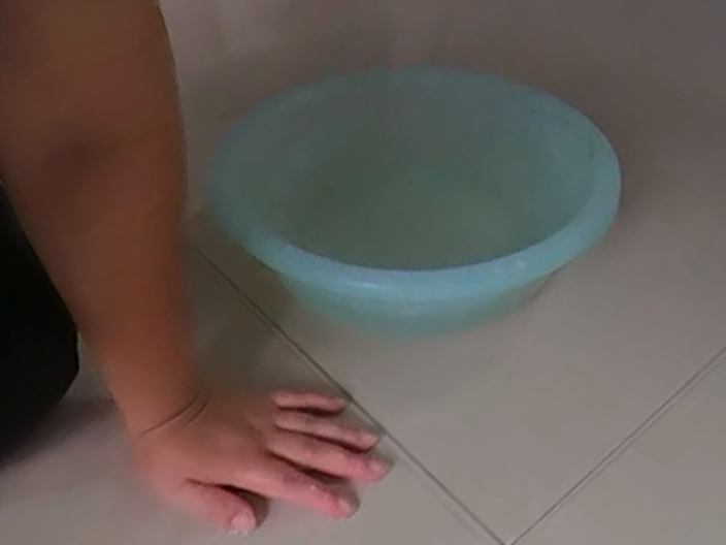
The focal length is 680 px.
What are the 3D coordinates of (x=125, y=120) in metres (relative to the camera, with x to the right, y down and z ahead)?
(-0.115, -0.074, 0.330)

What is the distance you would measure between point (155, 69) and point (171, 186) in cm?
6.5

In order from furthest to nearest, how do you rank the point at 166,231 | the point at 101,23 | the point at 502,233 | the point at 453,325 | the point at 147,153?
the point at 502,233, the point at 453,325, the point at 166,231, the point at 147,153, the point at 101,23

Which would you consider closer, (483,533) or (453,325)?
(483,533)

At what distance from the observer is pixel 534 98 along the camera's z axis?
2.144ft

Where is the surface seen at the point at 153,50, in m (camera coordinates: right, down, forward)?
(-0.099, -0.105, 0.321)

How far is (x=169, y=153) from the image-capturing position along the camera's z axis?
353 millimetres

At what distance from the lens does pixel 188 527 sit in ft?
1.354

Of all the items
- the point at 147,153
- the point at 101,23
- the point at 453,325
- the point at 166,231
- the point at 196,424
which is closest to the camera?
the point at 101,23

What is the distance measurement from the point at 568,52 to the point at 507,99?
0.251 feet

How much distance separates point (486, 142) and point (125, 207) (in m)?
0.374

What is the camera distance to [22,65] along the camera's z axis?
30.4cm

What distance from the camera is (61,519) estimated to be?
0.421 meters

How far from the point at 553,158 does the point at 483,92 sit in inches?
4.42

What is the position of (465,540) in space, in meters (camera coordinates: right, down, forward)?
(0.062, 0.161, 0.410)

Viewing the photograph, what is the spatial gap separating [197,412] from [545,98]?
0.427 m

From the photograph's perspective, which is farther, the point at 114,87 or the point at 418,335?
the point at 418,335

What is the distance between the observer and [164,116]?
1.110ft

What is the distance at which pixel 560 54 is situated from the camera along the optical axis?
62.6 centimetres

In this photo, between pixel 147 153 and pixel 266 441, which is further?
pixel 266 441

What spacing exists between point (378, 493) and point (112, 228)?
0.228m

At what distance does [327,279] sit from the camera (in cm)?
45.2

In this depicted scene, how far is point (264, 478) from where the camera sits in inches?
16.61
